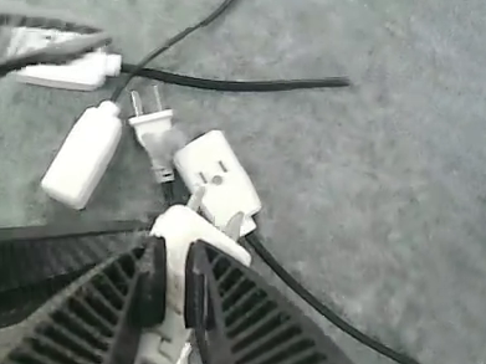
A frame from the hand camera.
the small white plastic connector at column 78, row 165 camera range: 276 millimeters
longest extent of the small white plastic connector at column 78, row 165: 57 millimeters
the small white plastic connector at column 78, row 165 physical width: 24 millimeters
